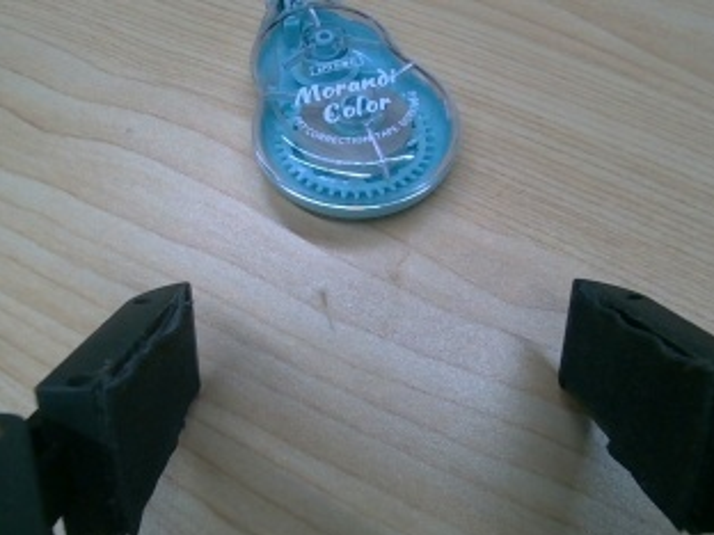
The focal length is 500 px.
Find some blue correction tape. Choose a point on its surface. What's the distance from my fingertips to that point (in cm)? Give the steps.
Where the fingertips would meet: pixel (374, 303), depth ~ 11.2 cm
Blue correction tape: pixel (355, 113), depth ~ 11.9 cm
Ahead = object depth - fingertip depth = 11.9 - 11.2 = 0.7 cm
Right of the fingertips ~ -0.4 cm
Down from the fingertips ~ -4.5 cm
Distance = sqrt(ahead**2 + right**2 + down**2) = sqrt(0.7**2 + (-0.4)**2 + (-4.5)**2) = 4.6 cm
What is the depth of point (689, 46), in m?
0.157
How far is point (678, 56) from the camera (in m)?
0.155
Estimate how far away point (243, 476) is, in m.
0.095
